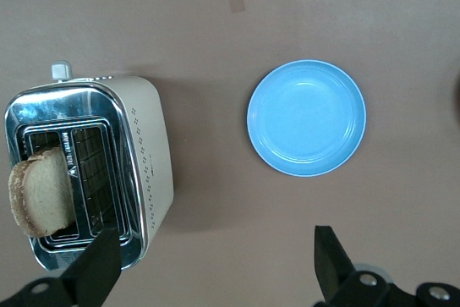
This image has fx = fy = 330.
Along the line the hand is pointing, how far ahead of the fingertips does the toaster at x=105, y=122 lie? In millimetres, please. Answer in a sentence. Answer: Along where the gripper points, the separation between its tips and the toaster at x=105, y=122 is 228 mm.
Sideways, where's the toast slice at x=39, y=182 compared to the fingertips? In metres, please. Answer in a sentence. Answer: The horizontal offset in the image from the tool tip to the toast slice at x=39, y=182 is 0.223 m to the left.
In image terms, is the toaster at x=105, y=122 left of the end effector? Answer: Yep
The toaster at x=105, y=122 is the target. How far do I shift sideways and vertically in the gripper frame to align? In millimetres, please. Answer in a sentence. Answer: The alignment correction needed for the toaster at x=105, y=122 in the gripper frame is 151 mm to the left and 27 mm up.
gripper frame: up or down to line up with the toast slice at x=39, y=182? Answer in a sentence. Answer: In the gripper frame, the vertical direction toward the toast slice at x=39, y=182 is down.
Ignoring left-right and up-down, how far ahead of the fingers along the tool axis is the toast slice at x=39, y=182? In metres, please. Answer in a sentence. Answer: Along where the gripper points, the separation between its tips and the toast slice at x=39, y=182 is 0.209 m.
